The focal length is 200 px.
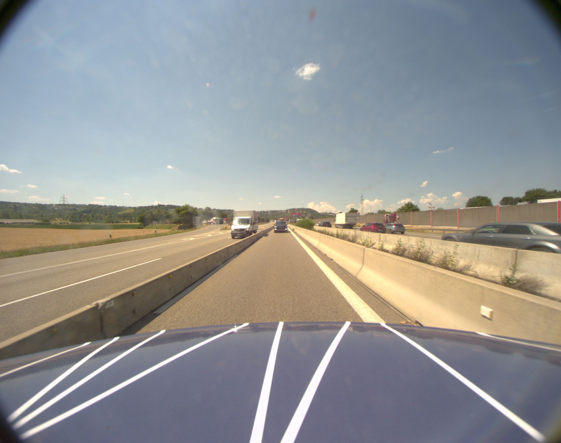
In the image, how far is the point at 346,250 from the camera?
6.28 metres

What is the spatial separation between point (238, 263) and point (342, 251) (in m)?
4.24

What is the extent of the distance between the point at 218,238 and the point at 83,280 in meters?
15.2

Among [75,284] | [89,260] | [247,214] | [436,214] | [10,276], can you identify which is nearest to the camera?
[75,284]

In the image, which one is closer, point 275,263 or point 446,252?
point 446,252

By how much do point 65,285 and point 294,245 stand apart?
414 inches

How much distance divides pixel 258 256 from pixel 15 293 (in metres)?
7.54

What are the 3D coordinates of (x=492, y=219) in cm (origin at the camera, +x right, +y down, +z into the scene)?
(2991, -58, 2789)

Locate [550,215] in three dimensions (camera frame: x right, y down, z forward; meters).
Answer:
(29.97, -0.95, 21.92)

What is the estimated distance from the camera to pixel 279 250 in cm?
1159

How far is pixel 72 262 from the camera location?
1000 cm

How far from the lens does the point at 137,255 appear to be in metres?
11.5

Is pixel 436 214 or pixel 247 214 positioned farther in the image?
pixel 436 214

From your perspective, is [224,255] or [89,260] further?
[89,260]

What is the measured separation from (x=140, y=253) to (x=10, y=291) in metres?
7.19

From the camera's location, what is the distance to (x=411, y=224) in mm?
45584

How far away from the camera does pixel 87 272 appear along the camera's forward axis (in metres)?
7.58

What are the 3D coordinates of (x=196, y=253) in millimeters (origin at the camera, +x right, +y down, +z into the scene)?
(-4883, 1725, 11307)

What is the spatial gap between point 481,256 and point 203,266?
745 cm

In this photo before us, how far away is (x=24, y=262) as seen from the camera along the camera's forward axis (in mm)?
10385

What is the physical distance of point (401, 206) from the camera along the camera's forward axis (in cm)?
7120

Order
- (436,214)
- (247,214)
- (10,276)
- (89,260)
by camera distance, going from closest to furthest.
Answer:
(10,276)
(89,260)
(247,214)
(436,214)

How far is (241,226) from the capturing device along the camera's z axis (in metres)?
20.0
